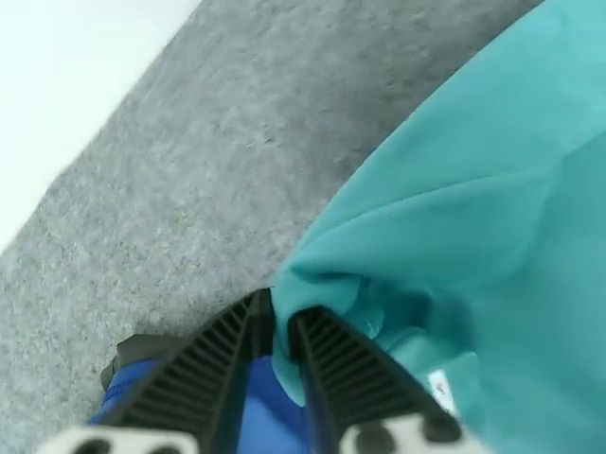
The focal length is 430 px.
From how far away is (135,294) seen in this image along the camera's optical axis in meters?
0.293

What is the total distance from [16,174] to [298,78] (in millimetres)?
212

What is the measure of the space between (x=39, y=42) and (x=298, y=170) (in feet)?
0.544

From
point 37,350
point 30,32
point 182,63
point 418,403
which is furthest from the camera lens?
point 37,350

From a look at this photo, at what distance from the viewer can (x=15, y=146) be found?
288mm

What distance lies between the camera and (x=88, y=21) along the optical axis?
10.03 inches

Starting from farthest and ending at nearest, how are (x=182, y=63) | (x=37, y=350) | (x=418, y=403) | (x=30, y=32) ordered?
(x=37, y=350) → (x=182, y=63) → (x=30, y=32) → (x=418, y=403)

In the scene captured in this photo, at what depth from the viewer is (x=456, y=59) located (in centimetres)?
22.8

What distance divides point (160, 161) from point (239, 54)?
0.088 m

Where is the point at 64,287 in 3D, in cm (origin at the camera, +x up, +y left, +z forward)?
(-4.3, 17.4, 31.6)

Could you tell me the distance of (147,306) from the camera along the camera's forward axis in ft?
0.950

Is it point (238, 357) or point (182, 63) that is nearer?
point (238, 357)

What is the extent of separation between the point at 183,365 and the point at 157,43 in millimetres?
262

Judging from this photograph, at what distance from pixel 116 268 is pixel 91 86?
0.409ft

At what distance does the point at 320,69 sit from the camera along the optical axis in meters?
0.255

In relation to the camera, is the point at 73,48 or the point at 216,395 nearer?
the point at 216,395

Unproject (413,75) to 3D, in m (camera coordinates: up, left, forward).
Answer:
(0.084, -0.062, 0.235)

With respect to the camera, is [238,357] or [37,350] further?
[37,350]

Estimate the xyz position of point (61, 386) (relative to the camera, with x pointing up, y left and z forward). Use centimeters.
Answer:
(-11.6, 17.5, 31.3)

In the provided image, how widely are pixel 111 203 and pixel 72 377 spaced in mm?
129

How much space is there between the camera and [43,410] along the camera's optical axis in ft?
1.046

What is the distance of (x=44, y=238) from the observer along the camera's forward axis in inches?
12.82

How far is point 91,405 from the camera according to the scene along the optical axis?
30.3cm
